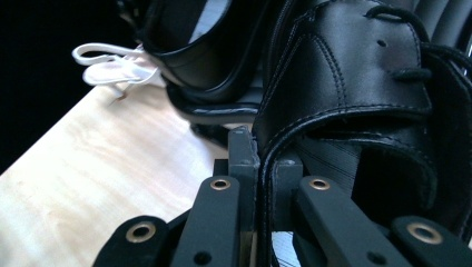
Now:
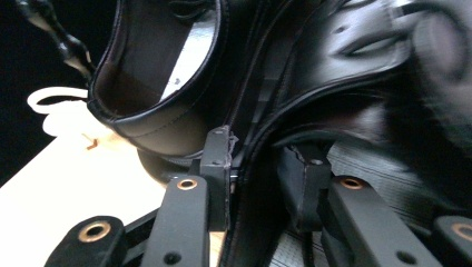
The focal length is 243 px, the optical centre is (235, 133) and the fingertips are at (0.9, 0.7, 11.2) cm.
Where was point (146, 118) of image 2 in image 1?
[182, 53]
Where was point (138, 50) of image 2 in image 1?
[173, 7]
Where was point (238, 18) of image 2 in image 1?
out of view
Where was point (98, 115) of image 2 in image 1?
[150, 50]
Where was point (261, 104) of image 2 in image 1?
[263, 55]
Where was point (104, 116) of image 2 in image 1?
[154, 51]
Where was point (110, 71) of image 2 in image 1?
[154, 22]
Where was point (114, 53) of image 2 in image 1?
[156, 9]
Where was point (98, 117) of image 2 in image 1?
[150, 51]
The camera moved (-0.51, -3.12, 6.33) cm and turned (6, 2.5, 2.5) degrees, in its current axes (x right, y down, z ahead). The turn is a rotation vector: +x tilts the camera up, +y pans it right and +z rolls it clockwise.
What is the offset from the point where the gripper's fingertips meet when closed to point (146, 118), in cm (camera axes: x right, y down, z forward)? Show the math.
Same point in image 1: (182, 53)
Lens distortion: small
Corrected for the turn = (182, 53) rotated by (-6, -2.5, -2.5) degrees = (170, 82)
Shift in y = 82 − 118 = -36 px
Pixels from centre = 82 − 133 = -51 px
Depth = (focal length × move down − pixels from centre × move ahead) / shift = (243 × (-3.12) − (-51) × 6.33) / (-36) = (-758.16 − (-322.83)) / (-36) = -435.33 / (-36) = 12.1 cm
Right of the camera = (x − centre x) × depth / focal length = (146 − 235) × 12.1 / 243 = -4.4 cm
Down from the camera = (y − centre y) × depth / focal length = (118 − 133) × 12.1 / 243 = -0.7 cm
From the fingertips = (right, down, depth) − fingertips = (-4.4, -0.7, 12.1) − (0.9, 0.7, 11.2) = (-5.3, -1.4, 0.9) cm
If I closed now, would that point be between the fingertips? no
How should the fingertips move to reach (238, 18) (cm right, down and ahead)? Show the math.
Same point in image 1: out of view, so can't triangulate
Estimated depth ≈ 13.7 cm
Right of the camera = (x − centre x) × depth / focal length = (238 − 235) × 13.7 / 243 = 0.2 cm
Down from the camera = (y − centre y) × depth / focal length = (18 − 133) × 13.7 / 243 = -6.5 cm
From the fingertips = (right, down, depth) − fingertips = (0.2, -6.5, 13.7) − (0.9, 0.7, 11.2) = (-0.7, -7.2, 2.5) cm
If I closed now, would that point be between the fingertips? no
